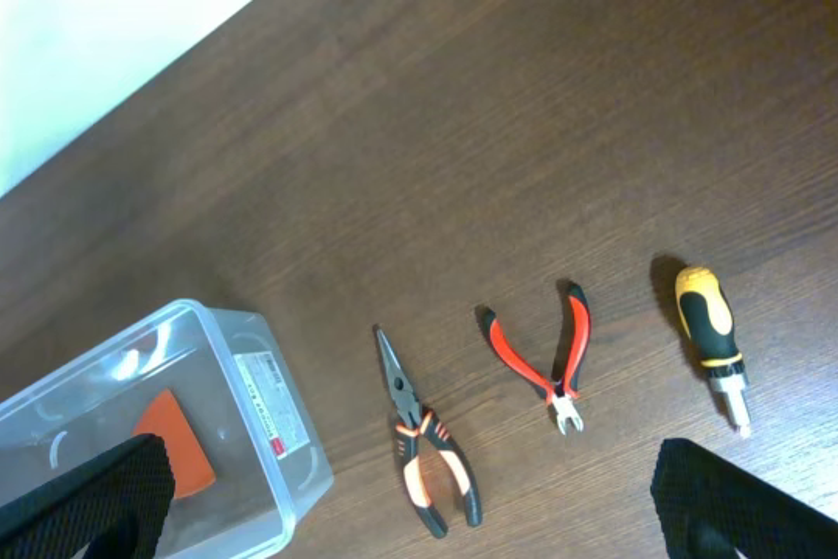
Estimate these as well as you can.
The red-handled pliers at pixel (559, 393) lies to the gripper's right.
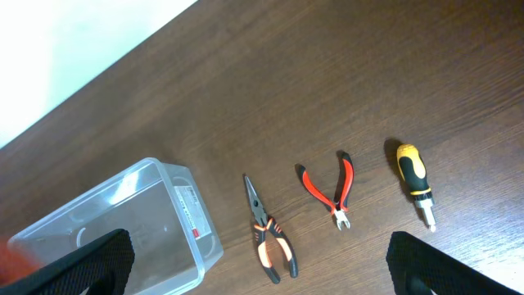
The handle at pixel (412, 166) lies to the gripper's right.
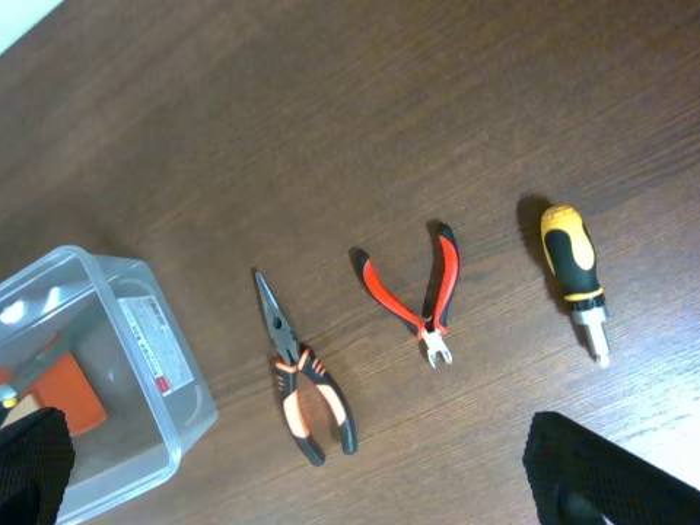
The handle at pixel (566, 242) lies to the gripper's right.
